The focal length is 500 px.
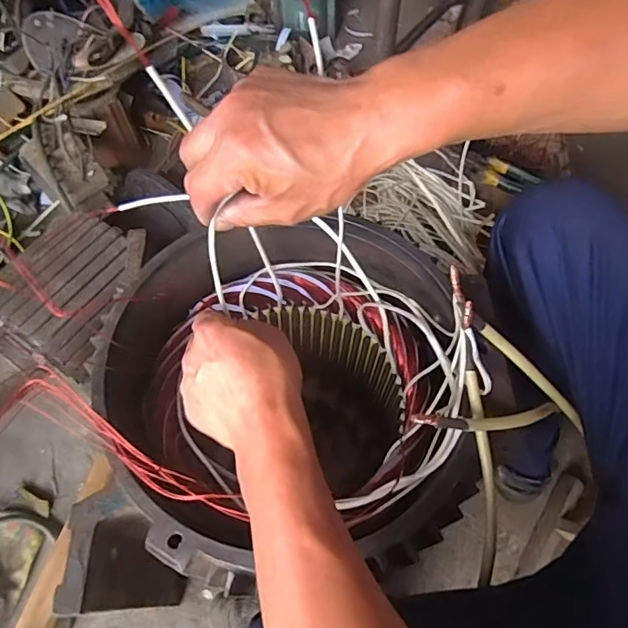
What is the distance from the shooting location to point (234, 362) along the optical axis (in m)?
0.340

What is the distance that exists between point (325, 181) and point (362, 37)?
1310 millimetres

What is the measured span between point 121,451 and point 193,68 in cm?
124.1

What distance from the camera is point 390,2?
36.70 inches

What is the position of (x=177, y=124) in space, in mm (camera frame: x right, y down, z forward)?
(-349, -484, 1279)

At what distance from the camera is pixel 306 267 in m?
0.574

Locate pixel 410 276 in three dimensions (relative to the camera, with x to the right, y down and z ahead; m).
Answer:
(0.102, -0.040, 0.531)

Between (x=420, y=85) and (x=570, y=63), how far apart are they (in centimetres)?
7.8

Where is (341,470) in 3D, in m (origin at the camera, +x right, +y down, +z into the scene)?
(0.043, 0.249, 0.796)

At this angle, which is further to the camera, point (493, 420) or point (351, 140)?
point (493, 420)

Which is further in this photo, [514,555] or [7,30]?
[7,30]

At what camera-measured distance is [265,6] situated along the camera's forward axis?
1.590 meters

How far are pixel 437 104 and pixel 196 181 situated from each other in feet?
0.460

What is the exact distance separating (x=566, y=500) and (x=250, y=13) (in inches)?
57.75

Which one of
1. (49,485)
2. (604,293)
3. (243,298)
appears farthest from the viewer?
(49,485)

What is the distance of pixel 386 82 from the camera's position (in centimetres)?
27.4

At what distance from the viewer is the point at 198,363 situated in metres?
0.357

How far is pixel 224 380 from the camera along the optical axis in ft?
1.128

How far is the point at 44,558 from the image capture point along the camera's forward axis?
2.536ft

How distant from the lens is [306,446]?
0.302 m

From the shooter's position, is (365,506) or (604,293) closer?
(365,506)

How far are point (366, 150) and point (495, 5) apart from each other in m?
1.442

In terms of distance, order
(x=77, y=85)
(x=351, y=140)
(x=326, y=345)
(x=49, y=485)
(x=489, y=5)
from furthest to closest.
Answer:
1. (x=489, y=5)
2. (x=77, y=85)
3. (x=49, y=485)
4. (x=326, y=345)
5. (x=351, y=140)
